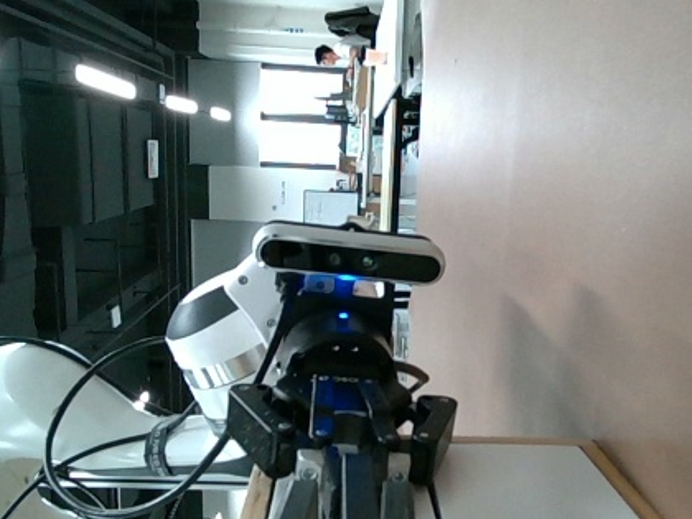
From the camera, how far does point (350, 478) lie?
260mm

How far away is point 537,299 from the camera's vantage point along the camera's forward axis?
1.695 feet

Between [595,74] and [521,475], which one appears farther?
[595,74]

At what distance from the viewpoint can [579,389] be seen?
417 millimetres

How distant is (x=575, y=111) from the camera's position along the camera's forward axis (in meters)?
0.451

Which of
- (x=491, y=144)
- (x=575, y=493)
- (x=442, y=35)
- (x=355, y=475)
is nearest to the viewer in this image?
(x=355, y=475)

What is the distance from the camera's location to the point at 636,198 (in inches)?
13.74

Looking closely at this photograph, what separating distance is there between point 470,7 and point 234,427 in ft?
2.326

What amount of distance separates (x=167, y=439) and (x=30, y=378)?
13.9cm

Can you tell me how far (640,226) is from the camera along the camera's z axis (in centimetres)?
34.3

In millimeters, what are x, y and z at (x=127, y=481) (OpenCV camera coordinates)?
(-205, 211, 607)

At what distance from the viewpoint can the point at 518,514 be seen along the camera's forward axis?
0.972ft

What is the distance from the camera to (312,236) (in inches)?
15.31

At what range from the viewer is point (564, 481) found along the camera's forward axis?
33.2 cm

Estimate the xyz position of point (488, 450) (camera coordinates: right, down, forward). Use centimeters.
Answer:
(8.4, 11.3, 36.5)

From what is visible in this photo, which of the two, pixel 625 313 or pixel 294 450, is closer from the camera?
pixel 294 450

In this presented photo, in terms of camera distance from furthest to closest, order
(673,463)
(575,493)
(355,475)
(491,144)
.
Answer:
1. (491,144)
2. (575,493)
3. (673,463)
4. (355,475)

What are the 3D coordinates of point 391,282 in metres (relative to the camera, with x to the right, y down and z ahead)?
(0.028, 0.015, 0.394)

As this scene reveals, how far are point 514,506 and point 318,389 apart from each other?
0.389 ft

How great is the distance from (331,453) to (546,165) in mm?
318

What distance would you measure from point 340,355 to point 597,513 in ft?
0.546

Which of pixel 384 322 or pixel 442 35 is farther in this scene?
pixel 442 35

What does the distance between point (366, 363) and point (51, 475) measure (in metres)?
0.331
